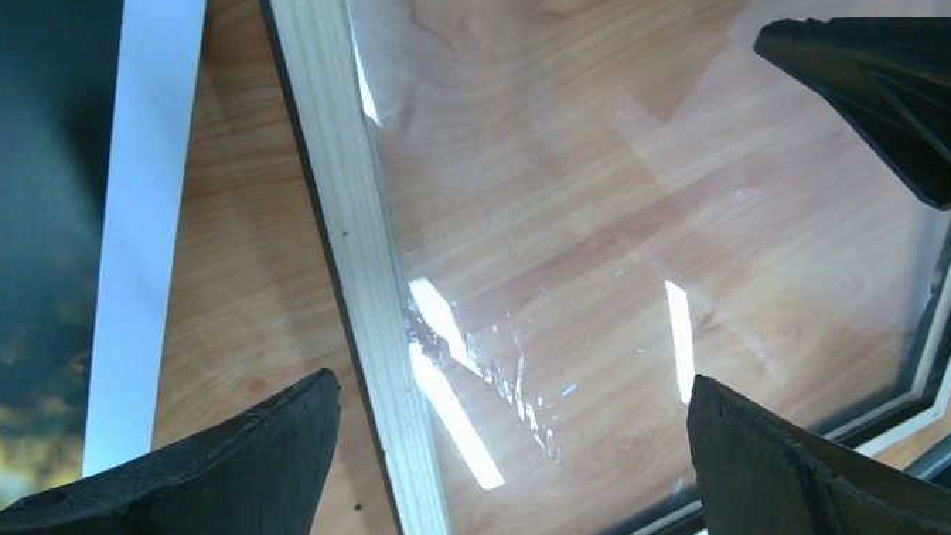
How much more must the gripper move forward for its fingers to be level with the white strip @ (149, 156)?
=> 5.0 centimetres.
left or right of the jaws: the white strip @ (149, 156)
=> Left.
